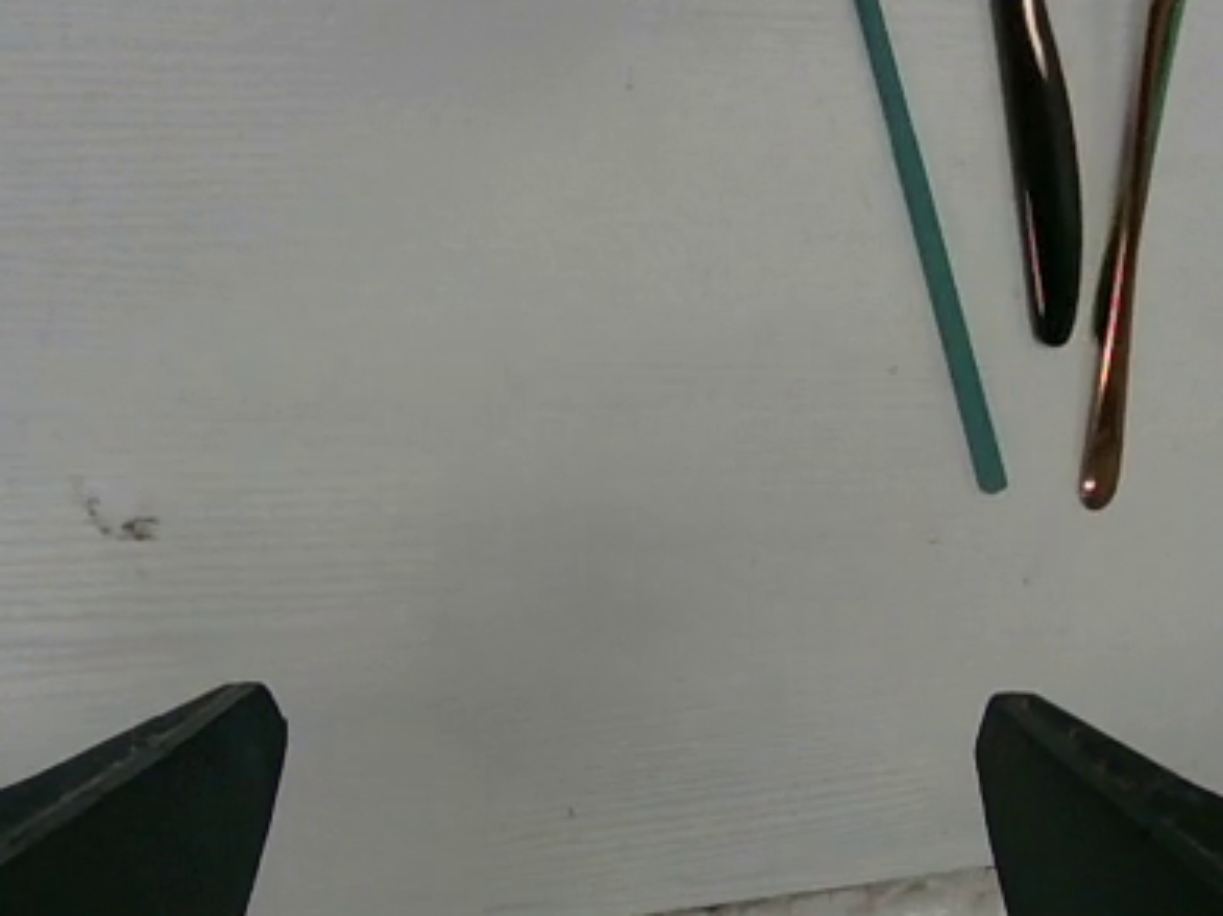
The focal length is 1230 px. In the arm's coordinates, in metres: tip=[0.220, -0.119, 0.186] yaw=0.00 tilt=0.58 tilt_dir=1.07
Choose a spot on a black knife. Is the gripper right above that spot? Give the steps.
Black knife: pixel (1043, 161)
Going straight down, the gripper lands at: (444, 398)
Error right in the picture ≈ 0.152 m
Error up in the picture ≈ 0.055 m
Picture right, in the arm's axes = (cos(yaw), sin(yaw)) = (cos(0.00), sin(0.00)) = (1.000, 0.000)
Picture up, in the arm's axes = (-sin(yaw), cos(yaw)) = (0.000, 1.000)
Move = error right · picture right + error up · picture up = 0.152 · (1.000, 0.000) + 0.055 · (0.000, 1.000) = (0.152, 0.055) m
Goal = tip + move = (0.220, -0.119) + (0.152, 0.055) = (0.372, -0.064) m
Distance to move = √(0.152² + 0.055²) = 0.162 m
Lined up (within 0.02 m)? 0.162 ≥ 0.02, so no
